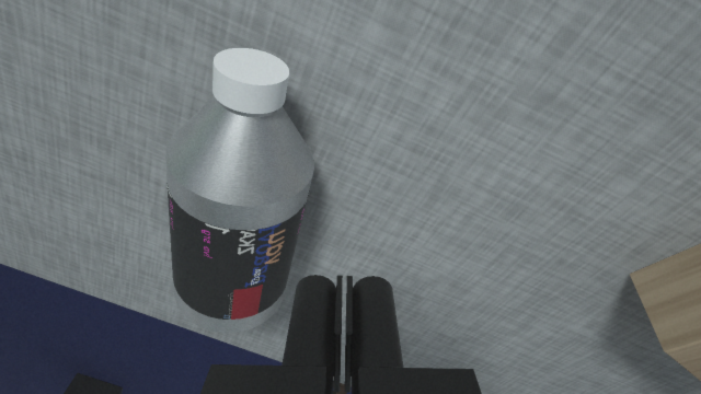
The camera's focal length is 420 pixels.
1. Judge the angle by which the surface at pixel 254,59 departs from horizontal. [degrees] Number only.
90
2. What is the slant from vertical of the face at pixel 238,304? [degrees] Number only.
66
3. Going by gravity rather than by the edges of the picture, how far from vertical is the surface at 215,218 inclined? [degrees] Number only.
89
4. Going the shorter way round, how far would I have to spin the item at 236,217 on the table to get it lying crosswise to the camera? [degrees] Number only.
76
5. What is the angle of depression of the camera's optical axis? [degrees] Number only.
49
